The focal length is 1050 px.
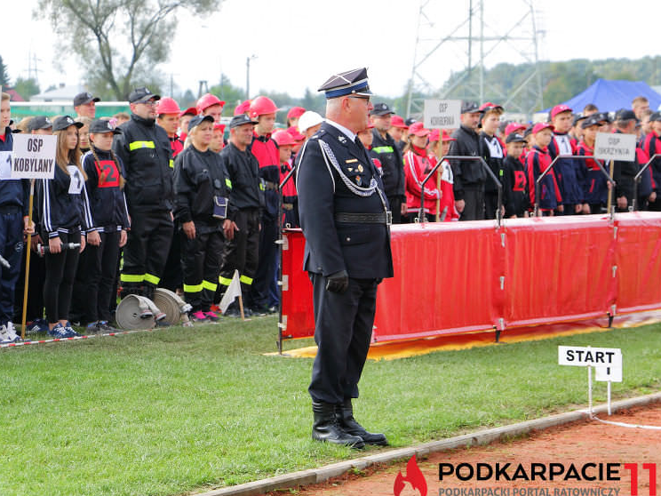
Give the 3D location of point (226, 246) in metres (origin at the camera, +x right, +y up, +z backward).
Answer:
(-1.39, 0.02, -14.02)

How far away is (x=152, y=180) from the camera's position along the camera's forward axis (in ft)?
41.5

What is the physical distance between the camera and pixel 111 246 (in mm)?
12317

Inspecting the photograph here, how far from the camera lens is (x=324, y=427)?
23.1ft

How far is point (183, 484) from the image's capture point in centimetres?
591

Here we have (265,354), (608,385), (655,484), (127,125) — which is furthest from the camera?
(127,125)

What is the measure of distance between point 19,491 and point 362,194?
289 cm

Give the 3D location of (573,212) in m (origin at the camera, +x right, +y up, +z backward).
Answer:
(4.03, 0.60, -17.41)

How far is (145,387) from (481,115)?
29.9 ft

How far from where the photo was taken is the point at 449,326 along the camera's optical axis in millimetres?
11322

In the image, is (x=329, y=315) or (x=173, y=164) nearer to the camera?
(x=329, y=315)

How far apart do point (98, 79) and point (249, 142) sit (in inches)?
1717

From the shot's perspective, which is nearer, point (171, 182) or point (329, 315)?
point (329, 315)

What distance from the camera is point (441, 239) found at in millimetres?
11103

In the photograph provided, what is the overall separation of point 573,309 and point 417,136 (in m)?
3.65

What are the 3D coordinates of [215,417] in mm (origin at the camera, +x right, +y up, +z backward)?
(-835, -1229, -7606)

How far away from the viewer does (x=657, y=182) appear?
1959 centimetres

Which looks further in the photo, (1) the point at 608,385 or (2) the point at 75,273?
(2) the point at 75,273

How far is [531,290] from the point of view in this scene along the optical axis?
1214 centimetres

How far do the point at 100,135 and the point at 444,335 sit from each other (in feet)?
14.9

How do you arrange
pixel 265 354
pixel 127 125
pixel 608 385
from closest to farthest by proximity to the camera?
pixel 608 385 → pixel 265 354 → pixel 127 125

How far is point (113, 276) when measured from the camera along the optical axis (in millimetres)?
12558

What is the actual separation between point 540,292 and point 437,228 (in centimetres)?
186
